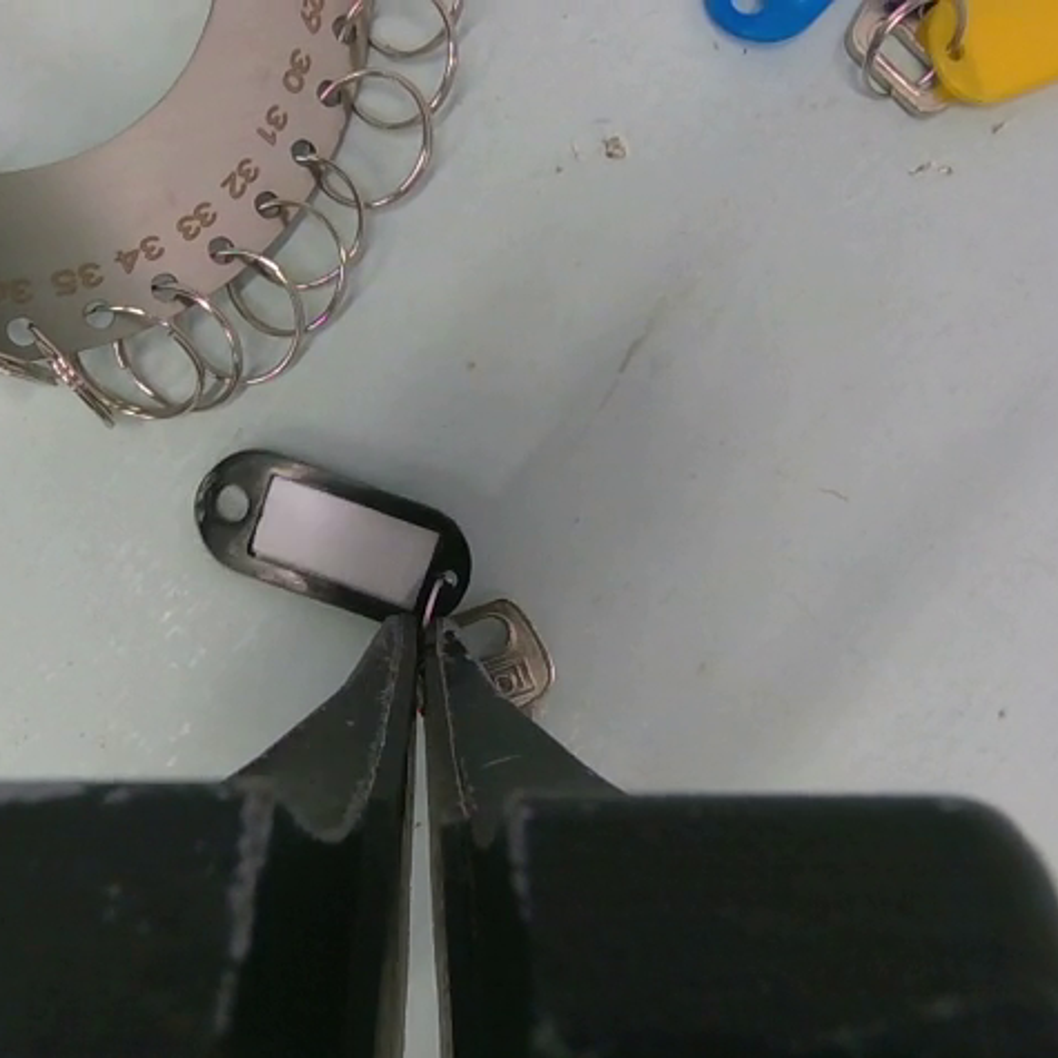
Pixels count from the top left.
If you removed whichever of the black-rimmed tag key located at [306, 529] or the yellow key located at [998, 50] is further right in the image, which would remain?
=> the black-rimmed tag key
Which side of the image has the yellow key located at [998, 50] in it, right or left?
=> right
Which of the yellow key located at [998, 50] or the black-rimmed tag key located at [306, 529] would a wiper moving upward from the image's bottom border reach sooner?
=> the black-rimmed tag key
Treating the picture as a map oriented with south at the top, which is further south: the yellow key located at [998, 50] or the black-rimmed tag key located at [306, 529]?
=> the yellow key
